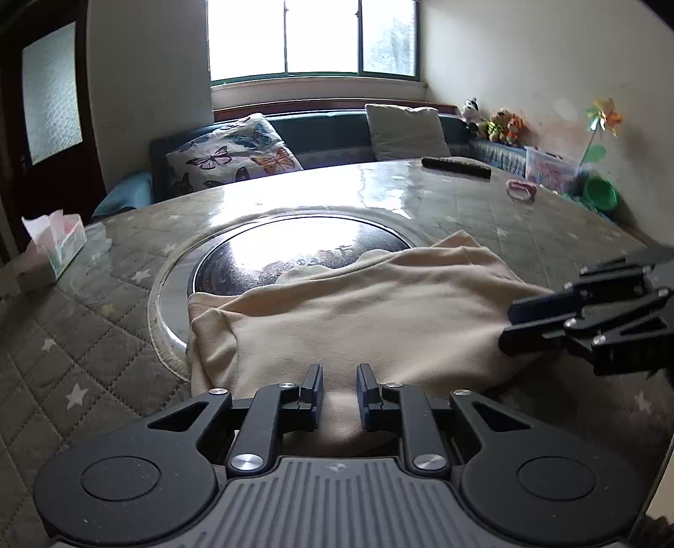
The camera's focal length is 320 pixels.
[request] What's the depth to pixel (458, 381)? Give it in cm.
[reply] The camera is 15 centimeters from pixel (458, 381).
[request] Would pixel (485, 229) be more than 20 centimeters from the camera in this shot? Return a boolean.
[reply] true
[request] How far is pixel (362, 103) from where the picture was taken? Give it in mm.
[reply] That's 2208 millimeters.
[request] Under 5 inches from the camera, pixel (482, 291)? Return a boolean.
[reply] false
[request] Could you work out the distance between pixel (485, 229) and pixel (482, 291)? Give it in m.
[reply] Roughly 0.19 meters.
